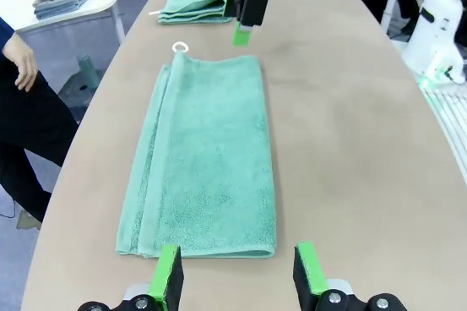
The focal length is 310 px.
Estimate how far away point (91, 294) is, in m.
0.296
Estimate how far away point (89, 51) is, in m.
2.217
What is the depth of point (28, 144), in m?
0.754
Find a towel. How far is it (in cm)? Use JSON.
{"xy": [200, 192], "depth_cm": 36.9}
